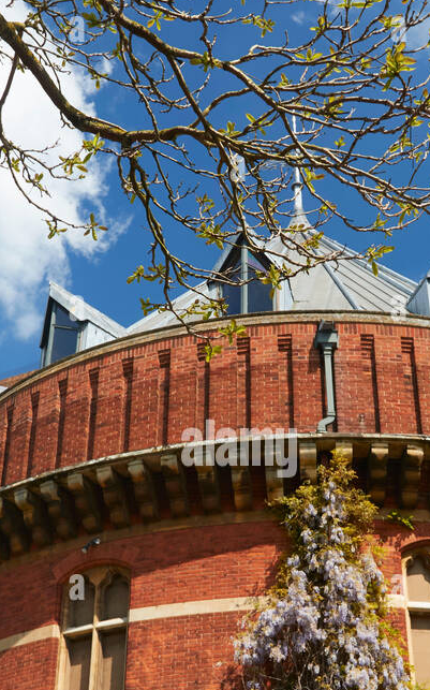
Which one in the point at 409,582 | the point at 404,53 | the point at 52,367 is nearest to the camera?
the point at 404,53

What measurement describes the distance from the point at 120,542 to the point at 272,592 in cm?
276

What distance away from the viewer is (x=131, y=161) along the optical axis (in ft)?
27.4

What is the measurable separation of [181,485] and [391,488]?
9.93 feet

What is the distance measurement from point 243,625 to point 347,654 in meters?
1.57

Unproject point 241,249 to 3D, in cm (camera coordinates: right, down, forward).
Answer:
(47, -162, 1881)

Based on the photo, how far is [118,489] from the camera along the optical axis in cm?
1553

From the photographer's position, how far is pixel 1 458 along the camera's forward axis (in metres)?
18.0

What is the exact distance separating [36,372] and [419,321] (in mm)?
6516

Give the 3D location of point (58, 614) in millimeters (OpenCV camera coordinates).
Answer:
(-2375, 4048, 15764)

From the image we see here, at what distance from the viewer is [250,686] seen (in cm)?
1332

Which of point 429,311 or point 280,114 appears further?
point 429,311

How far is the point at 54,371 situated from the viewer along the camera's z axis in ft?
59.3

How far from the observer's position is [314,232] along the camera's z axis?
8.25 m

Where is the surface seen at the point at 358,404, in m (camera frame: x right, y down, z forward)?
(2.13, 0.87, 15.75)

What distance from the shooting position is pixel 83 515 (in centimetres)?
1600

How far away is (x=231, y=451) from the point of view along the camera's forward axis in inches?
591

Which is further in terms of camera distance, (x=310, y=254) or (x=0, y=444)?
(x=0, y=444)

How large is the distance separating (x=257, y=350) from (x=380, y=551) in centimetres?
374

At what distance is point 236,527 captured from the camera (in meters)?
15.1

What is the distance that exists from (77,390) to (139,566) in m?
3.49

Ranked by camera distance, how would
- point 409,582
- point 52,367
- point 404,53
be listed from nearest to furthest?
point 404,53
point 409,582
point 52,367
